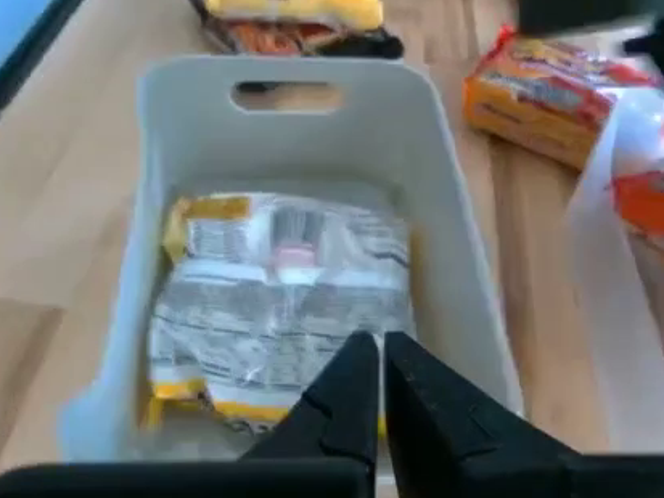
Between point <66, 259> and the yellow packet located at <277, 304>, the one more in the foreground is the yellow packet located at <277, 304>.
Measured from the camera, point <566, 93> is 12.5 in away.
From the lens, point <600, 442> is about 9.2 in away.
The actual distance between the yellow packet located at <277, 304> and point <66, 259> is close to 5.0 in.
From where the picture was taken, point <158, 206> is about 10.4 in away.
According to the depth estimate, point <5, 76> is 13.9 in from the camera.
